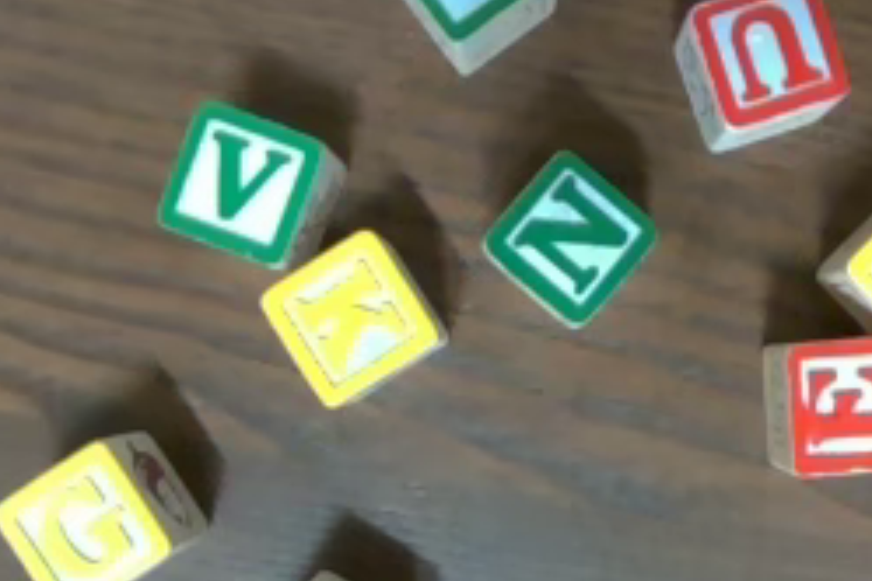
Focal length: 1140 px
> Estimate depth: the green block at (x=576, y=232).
0.256 metres
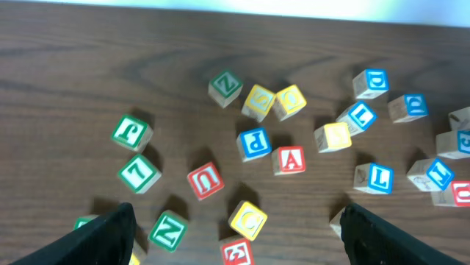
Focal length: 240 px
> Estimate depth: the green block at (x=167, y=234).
0.235 metres
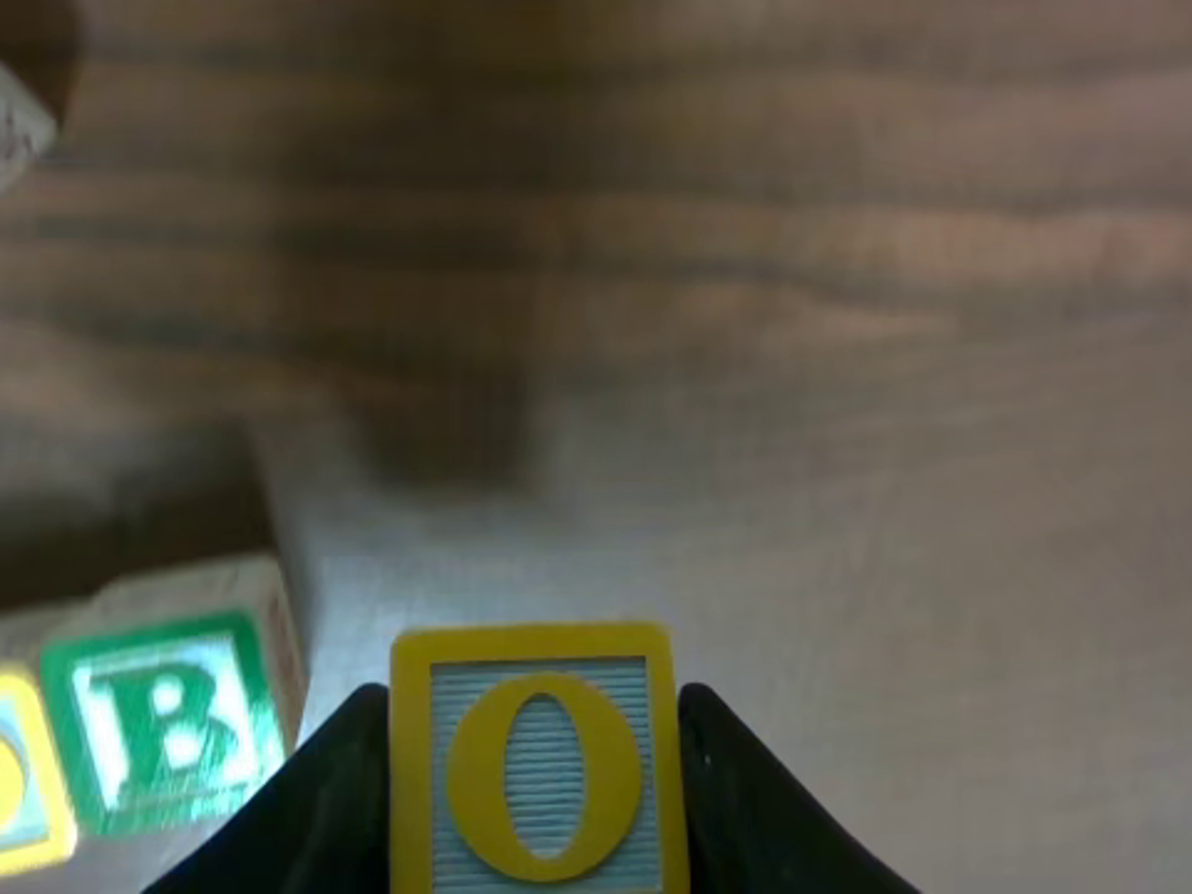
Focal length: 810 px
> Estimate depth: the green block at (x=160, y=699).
0.115 metres
